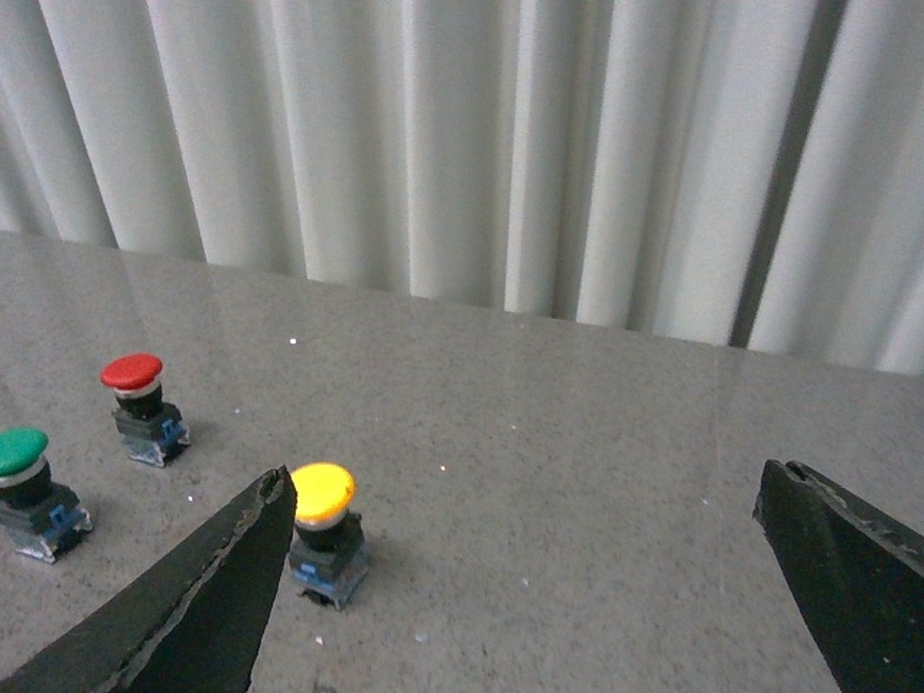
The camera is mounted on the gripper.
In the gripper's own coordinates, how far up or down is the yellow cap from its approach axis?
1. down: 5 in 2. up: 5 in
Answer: 1.
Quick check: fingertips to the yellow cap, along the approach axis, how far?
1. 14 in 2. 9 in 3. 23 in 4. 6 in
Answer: 4.
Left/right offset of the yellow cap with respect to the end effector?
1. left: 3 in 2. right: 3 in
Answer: 1.
